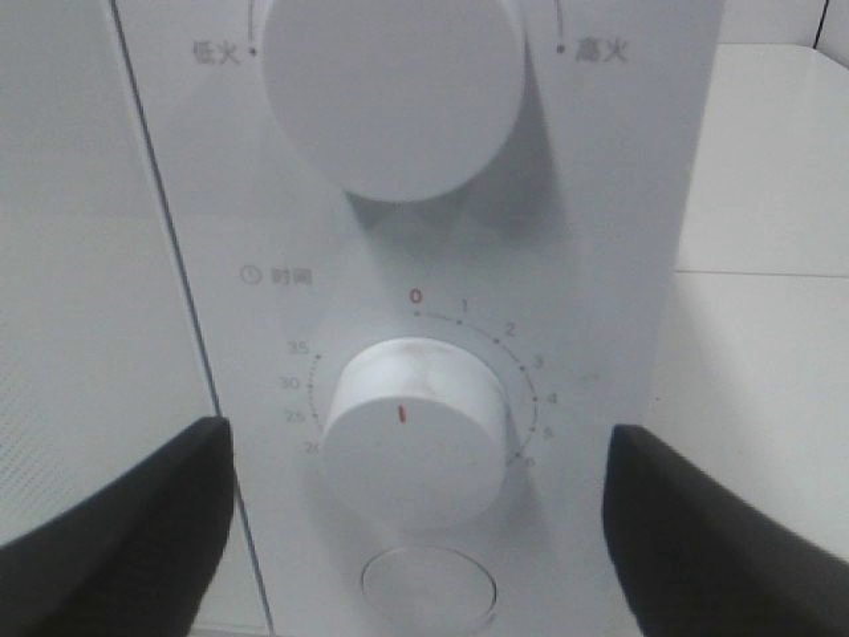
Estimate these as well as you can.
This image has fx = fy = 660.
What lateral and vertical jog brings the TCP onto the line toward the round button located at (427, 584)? right: 1 mm; down: 57 mm
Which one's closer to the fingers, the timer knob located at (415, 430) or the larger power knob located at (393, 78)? the timer knob
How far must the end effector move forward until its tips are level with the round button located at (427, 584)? 31 mm
